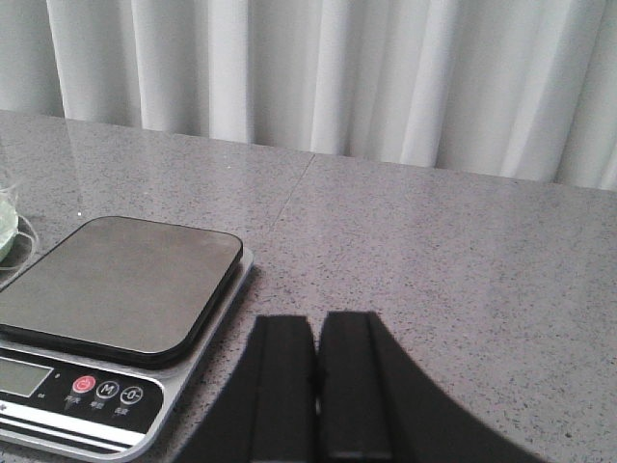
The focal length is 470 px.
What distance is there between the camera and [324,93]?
0.65m

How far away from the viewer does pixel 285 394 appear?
80mm

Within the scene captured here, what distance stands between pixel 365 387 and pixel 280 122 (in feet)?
2.11

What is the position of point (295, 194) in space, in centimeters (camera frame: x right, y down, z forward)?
(-1.2, -3.1, 55.9)

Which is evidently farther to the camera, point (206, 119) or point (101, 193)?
point (206, 119)

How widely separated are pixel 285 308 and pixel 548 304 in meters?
0.22

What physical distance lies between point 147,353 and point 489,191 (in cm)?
47.2

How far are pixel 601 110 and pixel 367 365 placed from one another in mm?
665

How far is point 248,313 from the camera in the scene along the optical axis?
368 millimetres

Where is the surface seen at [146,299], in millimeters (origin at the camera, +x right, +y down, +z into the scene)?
(-107, 53, 320)

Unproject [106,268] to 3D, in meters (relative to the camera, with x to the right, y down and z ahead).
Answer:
(-0.145, 0.035, 0.347)

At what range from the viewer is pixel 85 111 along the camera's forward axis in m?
0.74

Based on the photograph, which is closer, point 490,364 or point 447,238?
point 490,364

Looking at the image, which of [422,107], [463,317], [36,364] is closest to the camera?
[36,364]

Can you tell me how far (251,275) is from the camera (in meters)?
0.41

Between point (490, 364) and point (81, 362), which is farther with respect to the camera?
point (490, 364)

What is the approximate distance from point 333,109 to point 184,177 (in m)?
0.23

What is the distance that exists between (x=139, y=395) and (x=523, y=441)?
0.23 meters

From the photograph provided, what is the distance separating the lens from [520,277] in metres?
0.43

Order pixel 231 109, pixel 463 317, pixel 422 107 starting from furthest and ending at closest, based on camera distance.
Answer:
pixel 231 109 > pixel 422 107 > pixel 463 317

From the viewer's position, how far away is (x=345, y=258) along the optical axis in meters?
0.45

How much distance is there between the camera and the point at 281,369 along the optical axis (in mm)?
87

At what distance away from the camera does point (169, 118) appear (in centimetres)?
71.9
